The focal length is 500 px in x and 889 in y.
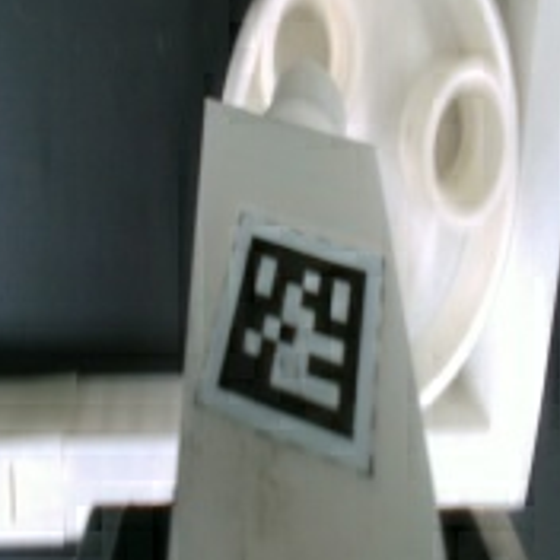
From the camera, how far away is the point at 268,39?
0.530ft

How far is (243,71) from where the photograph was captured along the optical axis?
0.529 feet

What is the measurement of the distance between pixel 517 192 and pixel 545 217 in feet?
0.044

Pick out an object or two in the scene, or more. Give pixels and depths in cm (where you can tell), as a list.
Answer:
- seat disc (408, 144): 18.0 cm
- leg block (297, 319)

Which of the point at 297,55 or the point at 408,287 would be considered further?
the point at 408,287

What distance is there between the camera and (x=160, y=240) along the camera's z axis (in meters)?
0.184

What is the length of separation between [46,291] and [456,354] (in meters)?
0.151

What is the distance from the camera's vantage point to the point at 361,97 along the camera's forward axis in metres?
0.184

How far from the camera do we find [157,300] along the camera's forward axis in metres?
0.187

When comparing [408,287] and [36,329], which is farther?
[408,287]

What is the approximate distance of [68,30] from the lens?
167 millimetres

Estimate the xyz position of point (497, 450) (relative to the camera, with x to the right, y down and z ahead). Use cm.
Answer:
(8.3, 3.7, 19.7)

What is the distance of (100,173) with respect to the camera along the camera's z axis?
0.577 ft

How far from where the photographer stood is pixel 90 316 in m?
0.182

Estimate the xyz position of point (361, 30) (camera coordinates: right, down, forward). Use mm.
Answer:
(29, -50, 179)

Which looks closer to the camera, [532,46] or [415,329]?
[532,46]

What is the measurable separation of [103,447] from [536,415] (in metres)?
0.161

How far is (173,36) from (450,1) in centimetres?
9.7
